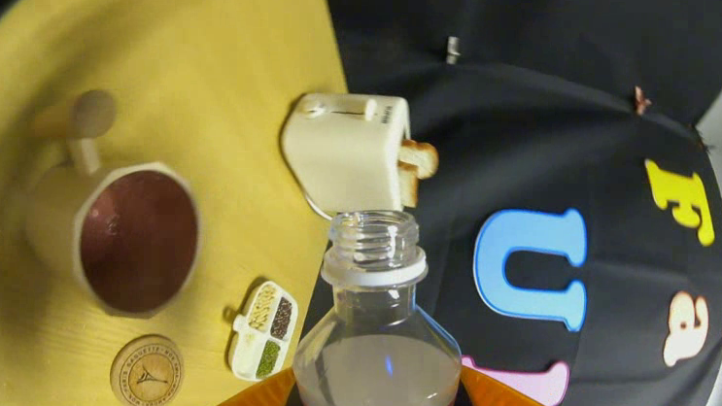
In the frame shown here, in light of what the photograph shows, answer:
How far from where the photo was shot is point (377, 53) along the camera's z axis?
1015 mm

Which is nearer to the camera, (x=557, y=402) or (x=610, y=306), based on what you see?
(x=557, y=402)

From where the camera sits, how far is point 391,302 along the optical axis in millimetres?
92

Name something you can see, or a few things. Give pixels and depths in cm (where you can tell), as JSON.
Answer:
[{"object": "round wooden coaster", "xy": [147, 372], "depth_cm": 18.6}, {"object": "cream cup", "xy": [129, 237], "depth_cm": 14.0}, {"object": "clear plastic bottle", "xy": [377, 358]}, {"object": "cream toaster", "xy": [348, 154], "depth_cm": 39.7}, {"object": "wooden table", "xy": [192, 48], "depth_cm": 24.9}]

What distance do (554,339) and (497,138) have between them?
0.62m

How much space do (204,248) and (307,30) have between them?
448 millimetres

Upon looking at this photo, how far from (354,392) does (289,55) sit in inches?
19.58

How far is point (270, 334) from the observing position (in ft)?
1.22

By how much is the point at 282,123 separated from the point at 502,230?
0.54m

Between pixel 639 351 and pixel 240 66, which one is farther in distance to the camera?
pixel 639 351

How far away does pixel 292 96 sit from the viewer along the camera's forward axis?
460mm

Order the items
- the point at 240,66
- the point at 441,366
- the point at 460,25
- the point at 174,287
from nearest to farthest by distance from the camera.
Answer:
the point at 441,366 < the point at 174,287 < the point at 240,66 < the point at 460,25

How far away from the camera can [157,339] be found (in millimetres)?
212

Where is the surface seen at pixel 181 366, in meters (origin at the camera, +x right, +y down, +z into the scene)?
(-0.180, 0.173, 0.232)

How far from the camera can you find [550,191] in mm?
719

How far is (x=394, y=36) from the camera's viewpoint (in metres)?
0.94

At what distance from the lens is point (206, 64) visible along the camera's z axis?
0.27 meters

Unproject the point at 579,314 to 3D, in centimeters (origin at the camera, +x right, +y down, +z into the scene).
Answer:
(49.2, 27.6, 55.1)
